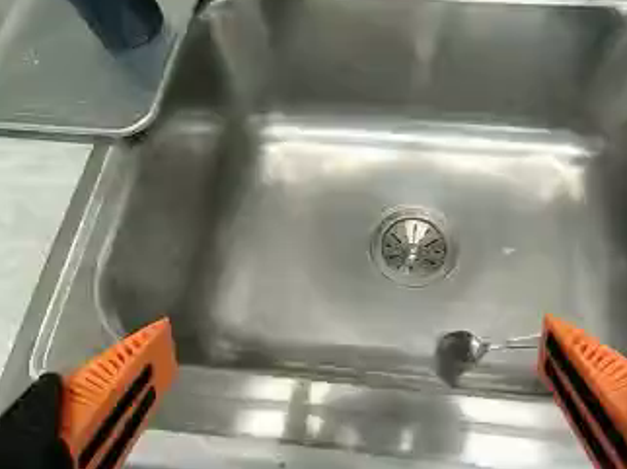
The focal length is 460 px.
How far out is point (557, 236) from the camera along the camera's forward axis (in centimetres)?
57.8

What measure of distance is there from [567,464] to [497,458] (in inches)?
1.83

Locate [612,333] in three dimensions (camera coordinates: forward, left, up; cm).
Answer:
(50.3, -33.9, -11.3)

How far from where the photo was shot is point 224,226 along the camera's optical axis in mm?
605

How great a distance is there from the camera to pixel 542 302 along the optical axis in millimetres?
550

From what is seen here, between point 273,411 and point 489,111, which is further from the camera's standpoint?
point 489,111

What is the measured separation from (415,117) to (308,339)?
0.332m

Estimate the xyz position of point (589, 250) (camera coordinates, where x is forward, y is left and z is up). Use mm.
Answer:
(558, -346, -20)

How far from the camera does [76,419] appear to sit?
13.2 centimetres

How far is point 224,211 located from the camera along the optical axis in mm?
608

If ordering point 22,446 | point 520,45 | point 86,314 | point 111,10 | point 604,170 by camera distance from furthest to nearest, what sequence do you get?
point 604,170 → point 520,45 → point 111,10 → point 86,314 → point 22,446

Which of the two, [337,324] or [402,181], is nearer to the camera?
[337,324]

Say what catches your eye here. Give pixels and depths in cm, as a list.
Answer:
- drain (413, 244): 60.7 cm
- tray (26, 59): 50.2 cm
- spoon (462, 357): 53.1 cm
- sink (298, 207): 63.7 cm

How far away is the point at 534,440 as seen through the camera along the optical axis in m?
0.309

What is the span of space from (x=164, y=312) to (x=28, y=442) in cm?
36.2

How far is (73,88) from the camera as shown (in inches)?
18.81

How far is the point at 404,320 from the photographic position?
1.851 ft

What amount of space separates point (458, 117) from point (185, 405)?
1.613ft
